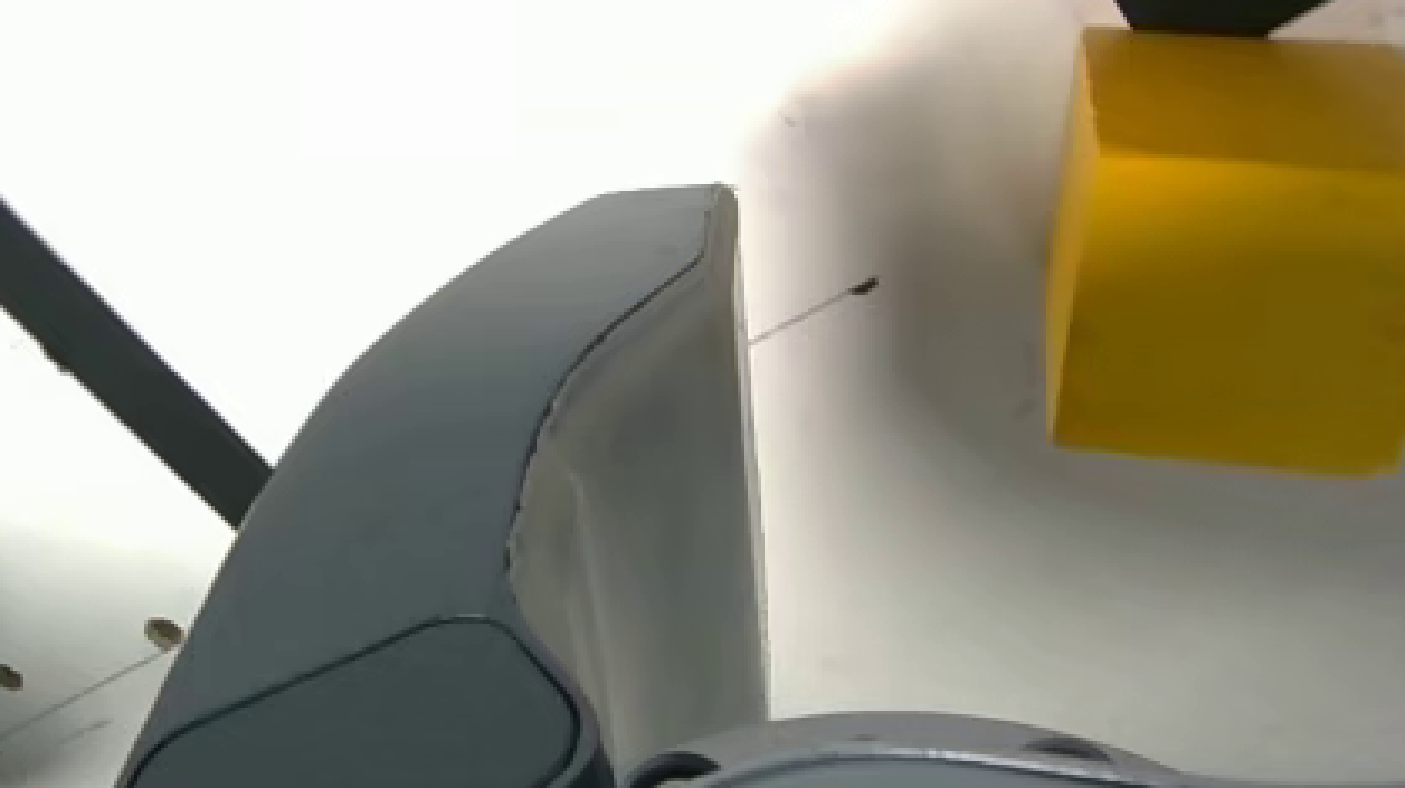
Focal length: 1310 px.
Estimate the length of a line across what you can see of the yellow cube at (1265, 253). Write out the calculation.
True size ≈ 5.3 cm
Endpoints: (1245, 461), (1286, 44)
Size in the image = √((1286 - 1245)² + (461 - 44)²) = 419 px
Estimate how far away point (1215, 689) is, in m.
0.229
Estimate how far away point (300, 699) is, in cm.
7.2
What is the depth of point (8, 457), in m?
0.259
